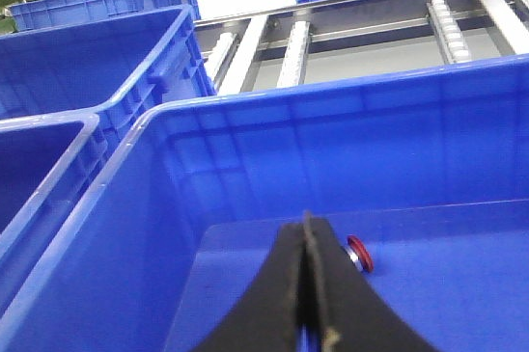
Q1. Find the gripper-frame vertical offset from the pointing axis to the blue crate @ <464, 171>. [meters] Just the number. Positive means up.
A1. -0.137

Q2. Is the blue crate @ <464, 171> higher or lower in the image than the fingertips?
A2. higher

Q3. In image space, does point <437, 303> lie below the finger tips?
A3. yes

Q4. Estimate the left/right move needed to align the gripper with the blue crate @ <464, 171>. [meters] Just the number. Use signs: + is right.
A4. 0.163

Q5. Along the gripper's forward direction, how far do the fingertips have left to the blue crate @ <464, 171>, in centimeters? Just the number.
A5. 33.3

